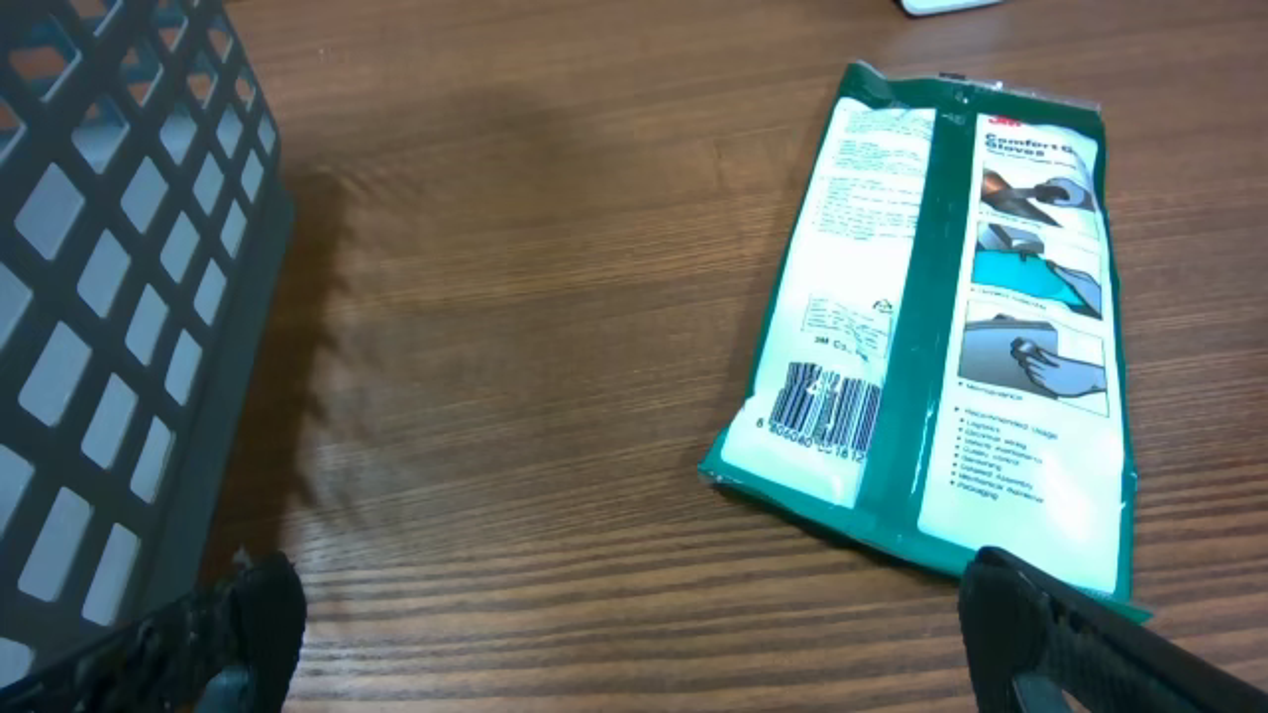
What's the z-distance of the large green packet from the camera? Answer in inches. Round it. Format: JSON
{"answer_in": 9}
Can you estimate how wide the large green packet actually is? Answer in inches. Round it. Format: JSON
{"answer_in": 5}
